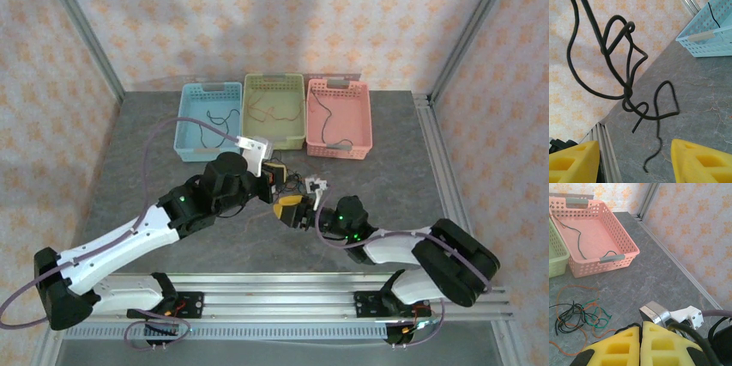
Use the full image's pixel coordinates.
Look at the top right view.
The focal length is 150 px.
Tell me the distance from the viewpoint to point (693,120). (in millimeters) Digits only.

303

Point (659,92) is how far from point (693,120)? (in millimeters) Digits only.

189

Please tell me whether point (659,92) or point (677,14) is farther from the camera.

point (677,14)

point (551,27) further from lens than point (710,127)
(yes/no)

yes

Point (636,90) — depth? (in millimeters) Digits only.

628

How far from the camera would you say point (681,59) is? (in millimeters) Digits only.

521

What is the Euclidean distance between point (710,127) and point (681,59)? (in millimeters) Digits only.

309

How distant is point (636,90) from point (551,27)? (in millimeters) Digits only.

418

